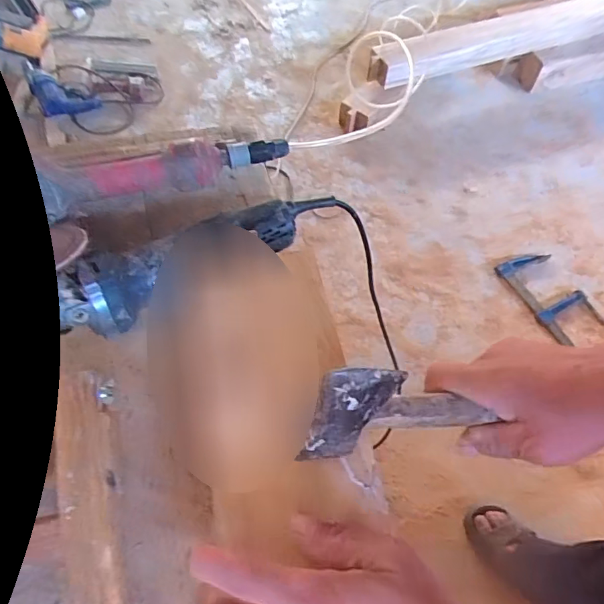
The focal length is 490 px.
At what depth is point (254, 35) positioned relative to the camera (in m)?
1.797

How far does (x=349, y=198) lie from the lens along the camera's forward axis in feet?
4.911

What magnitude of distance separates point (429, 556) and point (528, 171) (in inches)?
48.98

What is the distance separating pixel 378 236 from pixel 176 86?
886 millimetres

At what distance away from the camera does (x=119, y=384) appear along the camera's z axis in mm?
439

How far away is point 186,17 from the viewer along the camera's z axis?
1.854 m

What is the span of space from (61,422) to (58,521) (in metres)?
0.064

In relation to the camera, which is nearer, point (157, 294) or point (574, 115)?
point (157, 294)

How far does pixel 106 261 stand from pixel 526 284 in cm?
124.6

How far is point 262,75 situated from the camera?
67.80 inches

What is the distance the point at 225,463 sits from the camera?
1.338 feet

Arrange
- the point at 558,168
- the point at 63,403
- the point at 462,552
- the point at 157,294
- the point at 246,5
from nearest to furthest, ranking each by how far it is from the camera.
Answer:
1. the point at 63,403
2. the point at 157,294
3. the point at 462,552
4. the point at 558,168
5. the point at 246,5

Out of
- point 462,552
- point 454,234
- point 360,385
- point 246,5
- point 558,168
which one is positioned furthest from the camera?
point 246,5

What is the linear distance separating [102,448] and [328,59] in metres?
1.783

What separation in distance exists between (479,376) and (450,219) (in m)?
1.262

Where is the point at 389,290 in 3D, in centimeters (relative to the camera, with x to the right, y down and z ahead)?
(24.3, -3.1, 136.1)

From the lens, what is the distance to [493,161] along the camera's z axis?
1.616 m

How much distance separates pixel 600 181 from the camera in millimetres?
1640

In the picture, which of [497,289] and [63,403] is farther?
[497,289]

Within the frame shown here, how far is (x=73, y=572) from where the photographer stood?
0.318m

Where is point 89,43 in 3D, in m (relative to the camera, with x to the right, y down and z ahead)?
(-0.757, -0.921, 1.740)

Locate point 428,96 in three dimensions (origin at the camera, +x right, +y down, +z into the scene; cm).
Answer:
(46.2, -74.8, 178.1)

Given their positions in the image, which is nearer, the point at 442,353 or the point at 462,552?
the point at 462,552
